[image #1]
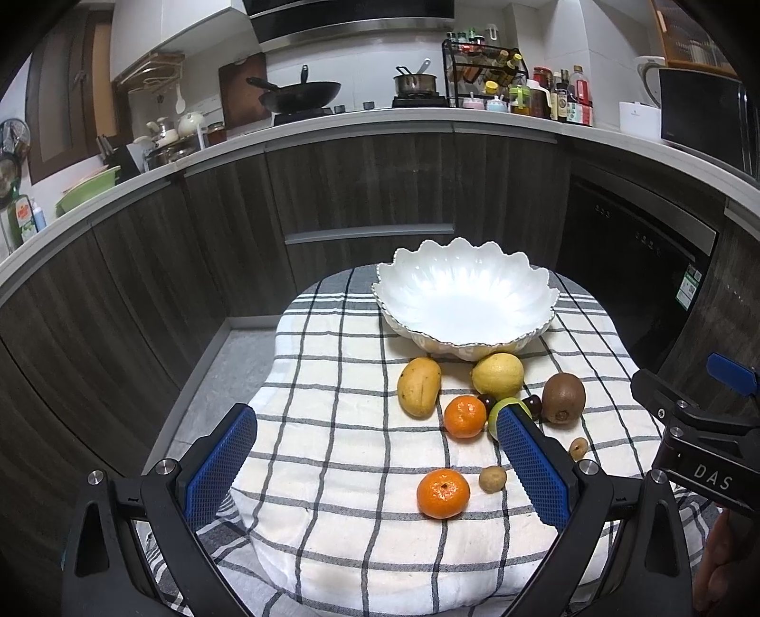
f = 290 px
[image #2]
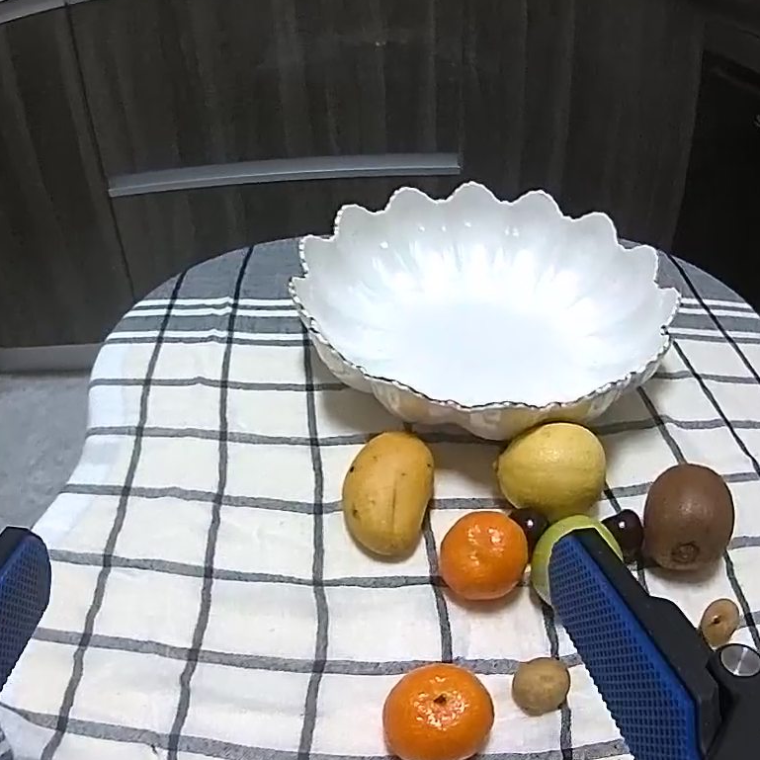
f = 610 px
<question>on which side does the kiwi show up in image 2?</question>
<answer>Right.</answer>
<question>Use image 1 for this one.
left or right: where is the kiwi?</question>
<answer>Right.</answer>
